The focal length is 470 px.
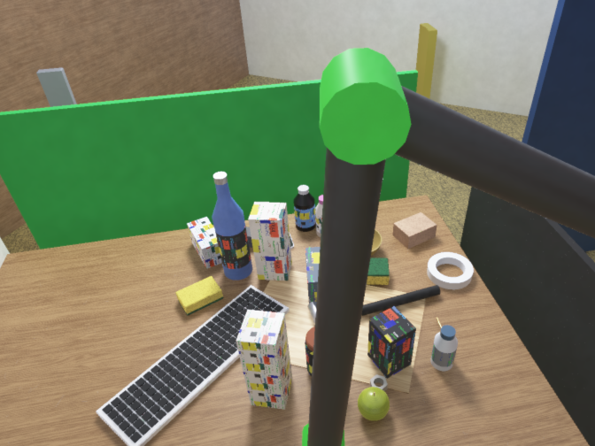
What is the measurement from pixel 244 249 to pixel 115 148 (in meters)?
0.572

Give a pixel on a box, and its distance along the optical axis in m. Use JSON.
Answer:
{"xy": [390, 342], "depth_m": 0.909}

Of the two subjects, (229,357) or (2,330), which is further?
(2,330)

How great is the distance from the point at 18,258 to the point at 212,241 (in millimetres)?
571

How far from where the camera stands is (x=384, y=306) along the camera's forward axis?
1.115m

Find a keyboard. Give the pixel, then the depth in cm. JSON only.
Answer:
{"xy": [182, 372], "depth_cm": 101.7}

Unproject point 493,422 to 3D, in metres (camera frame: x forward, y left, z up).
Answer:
(0.893, -0.380, -0.388)

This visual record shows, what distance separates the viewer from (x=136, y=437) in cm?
91.1

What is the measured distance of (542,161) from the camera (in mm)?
363

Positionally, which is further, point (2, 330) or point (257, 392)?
point (2, 330)

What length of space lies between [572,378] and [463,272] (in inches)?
14.18

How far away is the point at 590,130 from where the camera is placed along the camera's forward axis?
201.6 cm

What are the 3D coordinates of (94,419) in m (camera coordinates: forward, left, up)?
(0.970, 0.405, -0.392)

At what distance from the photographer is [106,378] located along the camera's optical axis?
3.424ft

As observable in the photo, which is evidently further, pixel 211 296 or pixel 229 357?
pixel 211 296

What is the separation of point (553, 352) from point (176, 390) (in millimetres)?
933

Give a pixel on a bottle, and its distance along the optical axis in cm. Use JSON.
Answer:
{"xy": [305, 210], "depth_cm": 134.1}

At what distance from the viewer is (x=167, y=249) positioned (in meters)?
1.367

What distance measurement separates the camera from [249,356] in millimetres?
859

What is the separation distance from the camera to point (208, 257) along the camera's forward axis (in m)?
1.276
